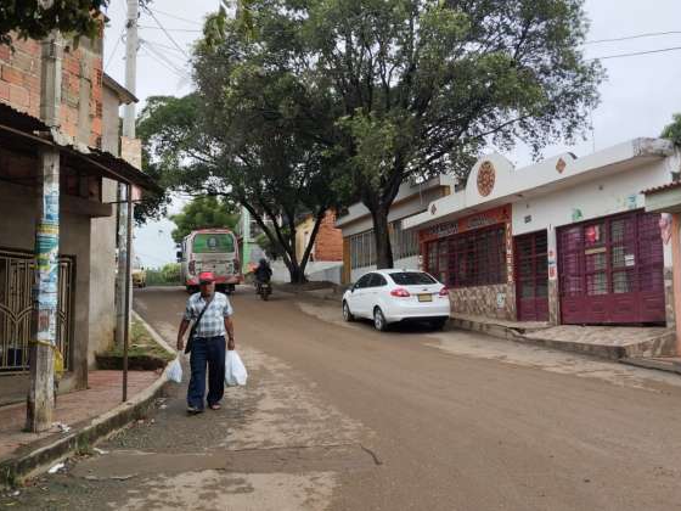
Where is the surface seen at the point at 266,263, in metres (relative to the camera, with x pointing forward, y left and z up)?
(25.38, 2.82, -0.30)

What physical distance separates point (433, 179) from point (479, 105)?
437 centimetres

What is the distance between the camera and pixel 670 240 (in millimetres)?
12115

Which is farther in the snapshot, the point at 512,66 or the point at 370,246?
the point at 370,246

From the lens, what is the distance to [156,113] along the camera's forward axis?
1199 inches

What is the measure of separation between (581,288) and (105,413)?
448 inches

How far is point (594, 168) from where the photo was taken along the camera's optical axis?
543 inches

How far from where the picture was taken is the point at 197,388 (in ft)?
24.9

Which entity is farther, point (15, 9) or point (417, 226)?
point (417, 226)

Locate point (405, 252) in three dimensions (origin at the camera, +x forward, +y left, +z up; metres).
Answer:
(25.16, -2.43, 0.11)

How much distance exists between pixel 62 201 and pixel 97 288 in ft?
12.2

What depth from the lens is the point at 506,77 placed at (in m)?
18.0

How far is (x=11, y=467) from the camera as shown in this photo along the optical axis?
15.9 feet

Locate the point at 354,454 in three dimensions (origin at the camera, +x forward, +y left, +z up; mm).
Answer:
(5652, -116, -1681)

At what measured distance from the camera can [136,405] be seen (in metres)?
7.38

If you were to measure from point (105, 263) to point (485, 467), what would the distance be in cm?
863

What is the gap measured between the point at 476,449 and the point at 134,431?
347cm

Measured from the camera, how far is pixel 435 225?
21.4 metres

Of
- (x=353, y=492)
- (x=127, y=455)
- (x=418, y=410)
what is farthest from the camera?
(x=418, y=410)

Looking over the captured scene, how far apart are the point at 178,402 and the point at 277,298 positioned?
17.5m

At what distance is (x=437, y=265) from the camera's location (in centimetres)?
2154

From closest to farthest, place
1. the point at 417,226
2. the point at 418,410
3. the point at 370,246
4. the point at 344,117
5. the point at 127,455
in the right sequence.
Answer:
the point at 127,455 → the point at 418,410 → the point at 344,117 → the point at 417,226 → the point at 370,246

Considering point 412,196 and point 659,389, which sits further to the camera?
point 412,196
